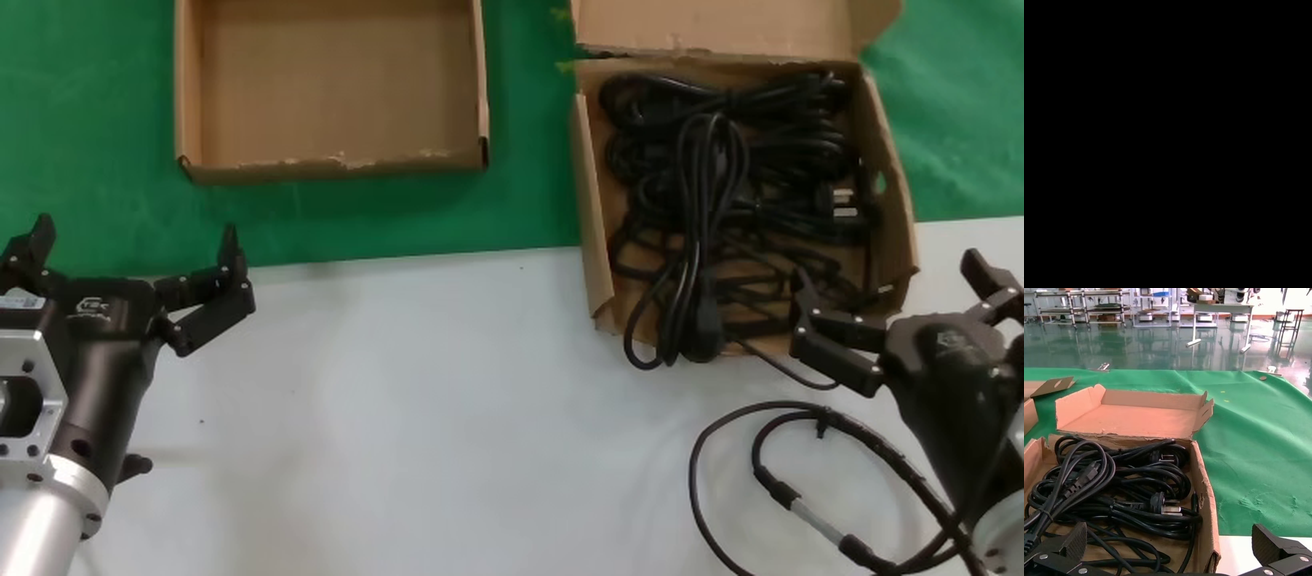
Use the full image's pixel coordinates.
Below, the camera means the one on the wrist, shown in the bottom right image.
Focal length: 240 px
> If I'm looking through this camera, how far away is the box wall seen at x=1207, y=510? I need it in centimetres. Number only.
22.5
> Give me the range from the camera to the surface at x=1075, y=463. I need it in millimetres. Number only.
276
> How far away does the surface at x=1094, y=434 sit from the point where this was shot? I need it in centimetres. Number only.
37.5
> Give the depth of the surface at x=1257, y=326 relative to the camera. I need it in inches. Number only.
163.8
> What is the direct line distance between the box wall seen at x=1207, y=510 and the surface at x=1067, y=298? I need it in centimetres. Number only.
446.4
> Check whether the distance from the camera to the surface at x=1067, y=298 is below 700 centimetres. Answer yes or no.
yes
